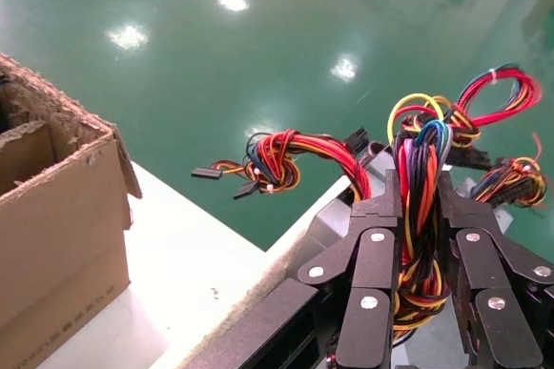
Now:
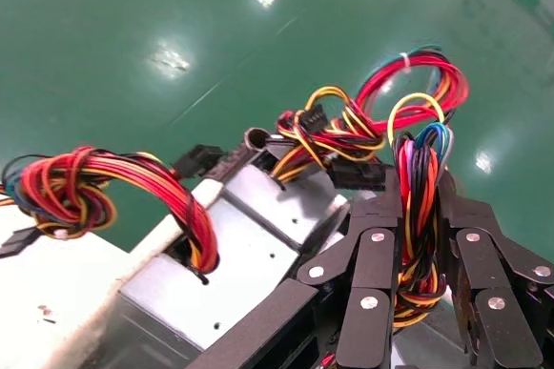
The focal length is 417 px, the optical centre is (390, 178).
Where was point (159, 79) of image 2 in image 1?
hidden
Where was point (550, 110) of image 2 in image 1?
out of view
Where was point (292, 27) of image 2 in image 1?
[376, 94]
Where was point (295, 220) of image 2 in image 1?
hidden
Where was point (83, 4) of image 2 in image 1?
[212, 87]
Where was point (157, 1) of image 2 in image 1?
[266, 80]
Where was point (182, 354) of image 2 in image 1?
hidden
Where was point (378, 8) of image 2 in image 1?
[451, 72]
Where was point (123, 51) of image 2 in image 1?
[240, 122]
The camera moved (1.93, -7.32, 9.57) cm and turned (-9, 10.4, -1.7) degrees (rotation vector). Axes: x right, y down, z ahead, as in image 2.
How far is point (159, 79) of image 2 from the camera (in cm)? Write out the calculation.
Same point in image 1: hidden, so can't triangulate
Estimated depth ~ 143.7 cm
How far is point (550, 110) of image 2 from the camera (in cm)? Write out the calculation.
Same point in image 1: out of view, so can't triangulate
Estimated depth ~ 292.4 cm
